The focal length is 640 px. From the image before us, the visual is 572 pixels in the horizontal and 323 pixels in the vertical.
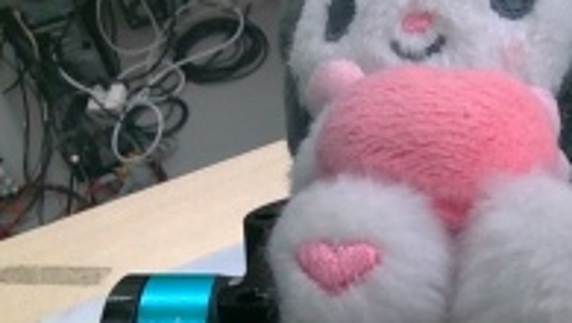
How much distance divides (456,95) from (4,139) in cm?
137.6

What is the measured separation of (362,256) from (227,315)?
22 millimetres

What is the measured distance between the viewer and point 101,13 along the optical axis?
5.184 ft

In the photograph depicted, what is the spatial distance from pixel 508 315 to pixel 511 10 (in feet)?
0.129

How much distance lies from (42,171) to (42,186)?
3.8cm

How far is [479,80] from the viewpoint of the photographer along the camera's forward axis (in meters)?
0.073

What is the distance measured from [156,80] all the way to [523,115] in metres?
1.462

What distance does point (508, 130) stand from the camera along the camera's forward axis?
70 millimetres

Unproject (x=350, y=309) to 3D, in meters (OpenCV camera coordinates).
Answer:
(0.007, 0.015, 0.065)

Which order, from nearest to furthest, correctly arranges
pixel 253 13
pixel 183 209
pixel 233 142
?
pixel 183 209 → pixel 233 142 → pixel 253 13

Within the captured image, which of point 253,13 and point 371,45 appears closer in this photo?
point 371,45

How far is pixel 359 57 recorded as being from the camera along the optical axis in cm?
8.0

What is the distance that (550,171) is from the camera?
72 mm

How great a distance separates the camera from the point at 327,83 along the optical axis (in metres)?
0.080

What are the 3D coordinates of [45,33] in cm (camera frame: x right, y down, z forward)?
(-49.1, -26.0, 141.0)

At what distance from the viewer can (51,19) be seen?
1.394m

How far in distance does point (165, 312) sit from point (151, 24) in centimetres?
161.1

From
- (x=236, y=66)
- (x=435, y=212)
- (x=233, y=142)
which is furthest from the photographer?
(x=236, y=66)

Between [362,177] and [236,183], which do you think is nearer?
[362,177]

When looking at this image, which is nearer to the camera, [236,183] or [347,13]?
[347,13]

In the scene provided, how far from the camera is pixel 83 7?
141.6cm

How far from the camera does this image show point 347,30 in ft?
0.272

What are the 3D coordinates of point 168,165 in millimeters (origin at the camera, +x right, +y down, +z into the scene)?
(-232, 12, 1329)
